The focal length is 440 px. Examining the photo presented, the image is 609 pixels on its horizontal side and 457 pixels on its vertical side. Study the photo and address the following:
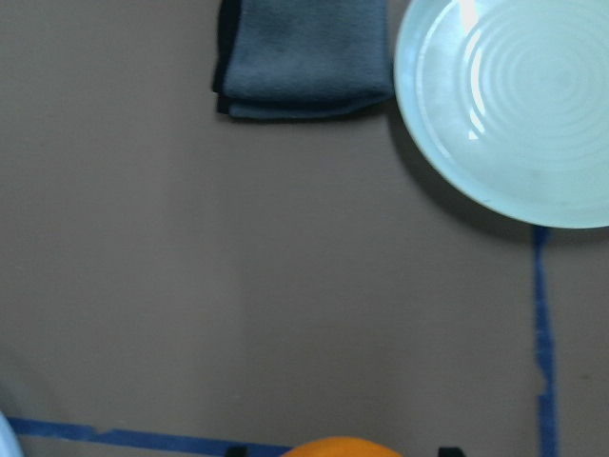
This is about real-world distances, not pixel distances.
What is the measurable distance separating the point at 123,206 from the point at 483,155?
0.235 metres

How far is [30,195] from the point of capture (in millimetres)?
308

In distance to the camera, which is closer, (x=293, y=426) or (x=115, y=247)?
(x=293, y=426)

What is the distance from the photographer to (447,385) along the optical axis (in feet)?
0.842

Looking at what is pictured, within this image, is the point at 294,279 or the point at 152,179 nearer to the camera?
the point at 294,279

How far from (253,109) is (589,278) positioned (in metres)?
0.227

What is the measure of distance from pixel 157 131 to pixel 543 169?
0.248 metres

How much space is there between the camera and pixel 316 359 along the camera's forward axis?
0.269 meters

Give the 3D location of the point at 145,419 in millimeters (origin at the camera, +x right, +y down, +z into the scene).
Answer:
(-101, 121, 278)

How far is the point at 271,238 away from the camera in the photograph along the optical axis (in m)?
0.282

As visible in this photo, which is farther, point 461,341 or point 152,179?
point 152,179

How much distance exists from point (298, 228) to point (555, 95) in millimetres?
177

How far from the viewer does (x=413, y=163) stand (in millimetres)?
276

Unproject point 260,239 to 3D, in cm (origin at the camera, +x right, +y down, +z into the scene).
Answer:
(-2.9, 0.8, 28.3)

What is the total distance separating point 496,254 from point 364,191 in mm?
87

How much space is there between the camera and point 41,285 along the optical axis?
11.76 inches

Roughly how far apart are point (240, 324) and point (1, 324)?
6.61 inches

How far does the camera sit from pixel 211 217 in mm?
289

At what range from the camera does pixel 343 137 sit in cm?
28.4

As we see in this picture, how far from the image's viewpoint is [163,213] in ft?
0.964

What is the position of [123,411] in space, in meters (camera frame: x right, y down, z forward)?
(-0.116, 0.118, 0.280)
